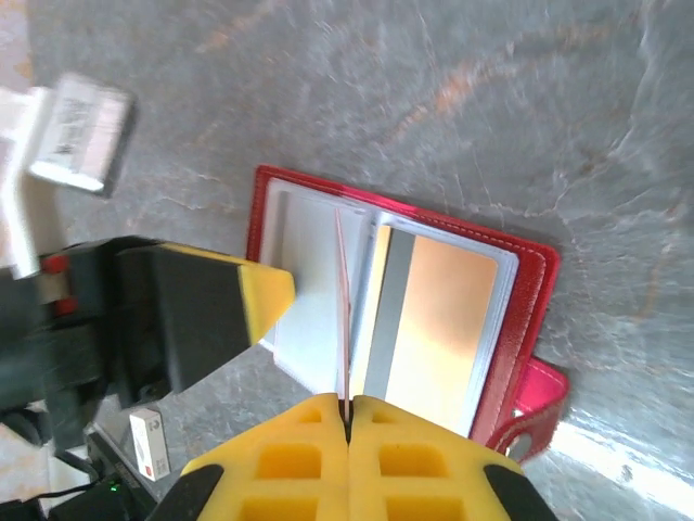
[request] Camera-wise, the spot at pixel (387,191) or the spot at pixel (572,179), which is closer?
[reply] The spot at pixel (572,179)
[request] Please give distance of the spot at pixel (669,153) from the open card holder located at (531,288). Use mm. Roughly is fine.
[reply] About 57 mm
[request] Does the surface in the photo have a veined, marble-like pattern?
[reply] Yes, the surface has a veined, marble-like pattern.
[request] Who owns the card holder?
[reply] The photo can't tell us who owns it.
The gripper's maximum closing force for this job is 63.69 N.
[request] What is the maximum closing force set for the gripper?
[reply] 63.69 N.
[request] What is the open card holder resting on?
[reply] On the grey surface.
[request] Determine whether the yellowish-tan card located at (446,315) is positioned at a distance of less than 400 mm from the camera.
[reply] Yes
